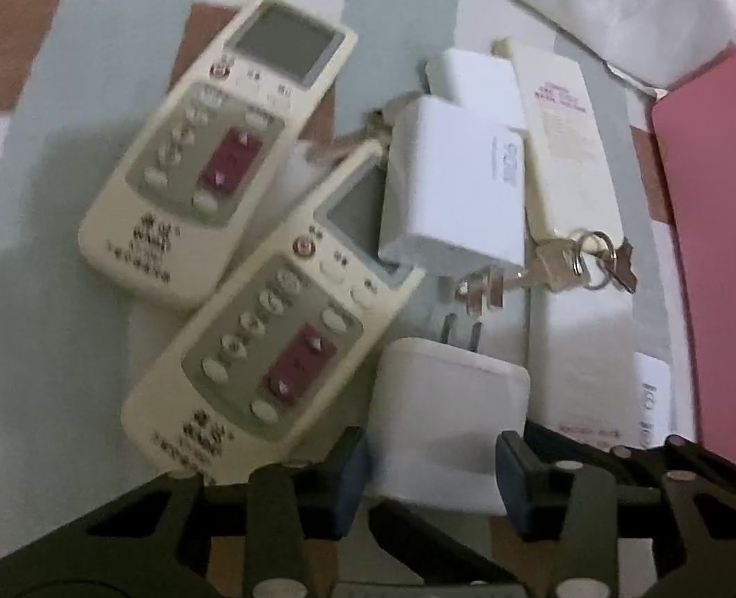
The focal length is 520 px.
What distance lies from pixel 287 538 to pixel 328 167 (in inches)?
6.34

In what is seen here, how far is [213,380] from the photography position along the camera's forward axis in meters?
0.15

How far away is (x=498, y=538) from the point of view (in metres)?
0.19

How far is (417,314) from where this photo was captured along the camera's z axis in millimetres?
205

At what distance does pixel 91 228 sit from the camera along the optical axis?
0.497 feet

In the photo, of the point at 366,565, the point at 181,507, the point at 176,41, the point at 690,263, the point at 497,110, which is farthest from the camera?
the point at 690,263

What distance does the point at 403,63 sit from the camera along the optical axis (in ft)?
0.77

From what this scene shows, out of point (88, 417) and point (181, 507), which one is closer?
point (181, 507)

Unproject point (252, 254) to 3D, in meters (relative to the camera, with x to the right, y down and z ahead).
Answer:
(-0.039, -0.015, 0.171)

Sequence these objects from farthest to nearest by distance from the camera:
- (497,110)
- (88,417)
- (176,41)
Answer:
(497,110) → (176,41) → (88,417)

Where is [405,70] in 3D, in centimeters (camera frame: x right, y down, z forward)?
(1.6, -11.1, 23.4)

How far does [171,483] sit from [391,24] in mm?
232

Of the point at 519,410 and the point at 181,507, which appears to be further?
the point at 519,410

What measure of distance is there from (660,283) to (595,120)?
0.10m

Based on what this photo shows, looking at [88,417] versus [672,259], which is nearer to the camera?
[88,417]

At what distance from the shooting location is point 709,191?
0.26 meters

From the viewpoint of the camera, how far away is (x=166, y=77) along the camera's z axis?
7.48 inches

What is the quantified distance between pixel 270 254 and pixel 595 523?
0.13 metres

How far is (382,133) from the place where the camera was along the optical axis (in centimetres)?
21.2

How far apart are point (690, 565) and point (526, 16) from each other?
0.30 meters

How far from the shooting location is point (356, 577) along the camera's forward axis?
169mm

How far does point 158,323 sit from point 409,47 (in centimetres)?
17.7

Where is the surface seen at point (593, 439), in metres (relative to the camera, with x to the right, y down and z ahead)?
(0.096, 0.060, 0.202)
